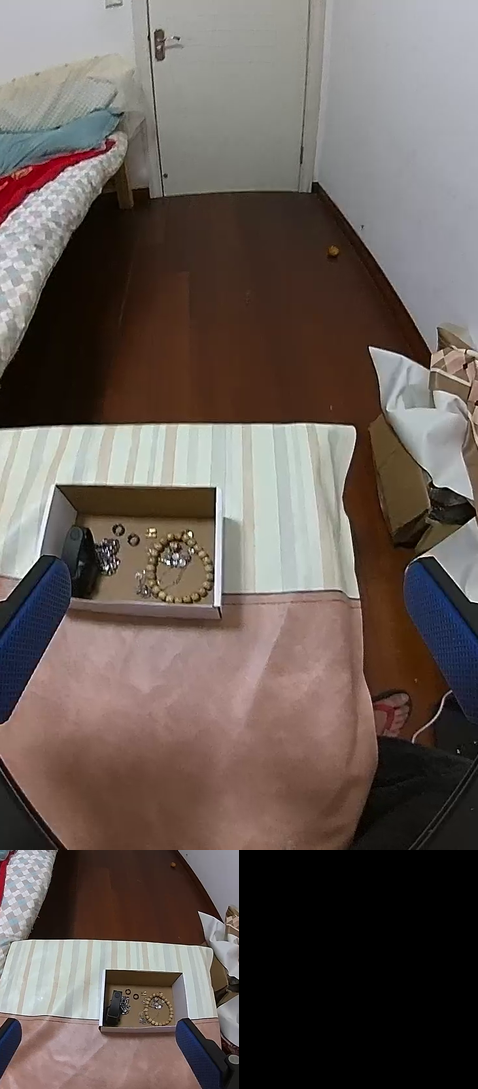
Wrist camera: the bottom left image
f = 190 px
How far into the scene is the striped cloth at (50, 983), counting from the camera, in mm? 439 millimeters
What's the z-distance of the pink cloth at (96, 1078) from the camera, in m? 0.349 meters
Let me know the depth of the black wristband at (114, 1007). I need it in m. 0.377 meters
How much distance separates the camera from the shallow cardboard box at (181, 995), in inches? 15.7 inches
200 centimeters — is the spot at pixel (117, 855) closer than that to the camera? yep
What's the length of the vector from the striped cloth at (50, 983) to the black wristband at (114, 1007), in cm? 17.7 centimeters
